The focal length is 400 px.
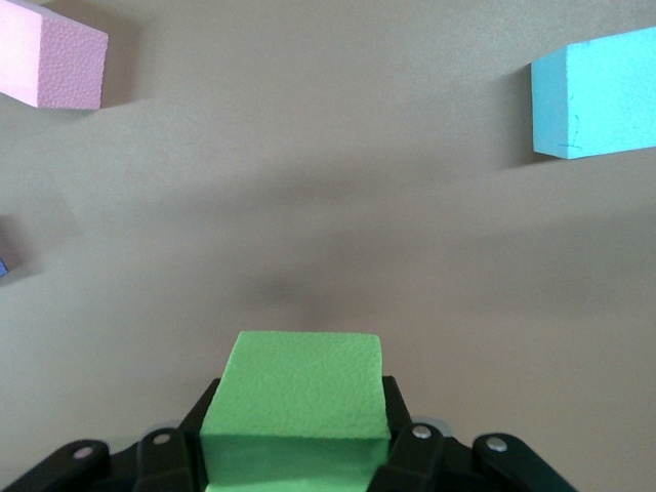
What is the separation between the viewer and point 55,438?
1.537 ft

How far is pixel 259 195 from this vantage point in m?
0.325

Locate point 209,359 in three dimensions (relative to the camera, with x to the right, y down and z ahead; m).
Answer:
(-0.118, 0.109, 0.387)

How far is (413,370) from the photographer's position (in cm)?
34.7

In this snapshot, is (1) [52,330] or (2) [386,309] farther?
(1) [52,330]

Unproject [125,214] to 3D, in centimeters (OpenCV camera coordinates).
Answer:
(-18.5, -3.0, 35.7)

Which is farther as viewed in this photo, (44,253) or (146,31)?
(44,253)

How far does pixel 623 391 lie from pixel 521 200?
0.181 m

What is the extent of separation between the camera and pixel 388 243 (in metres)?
0.316

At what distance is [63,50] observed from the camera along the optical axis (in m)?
0.279

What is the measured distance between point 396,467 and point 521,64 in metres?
0.266

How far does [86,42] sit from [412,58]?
0.794 ft

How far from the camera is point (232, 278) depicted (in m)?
0.354

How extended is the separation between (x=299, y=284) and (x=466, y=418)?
0.191 m

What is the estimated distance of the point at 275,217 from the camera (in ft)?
1.077

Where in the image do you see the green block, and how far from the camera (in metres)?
[298,394], 0.125 metres

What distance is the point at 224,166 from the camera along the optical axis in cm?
32.4

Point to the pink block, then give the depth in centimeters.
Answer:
(46,56), 26.9 centimeters

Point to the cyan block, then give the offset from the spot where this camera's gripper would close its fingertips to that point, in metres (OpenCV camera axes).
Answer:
(600, 92), offset (0.151, -0.140, 0.041)

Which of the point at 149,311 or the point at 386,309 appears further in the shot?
the point at 149,311
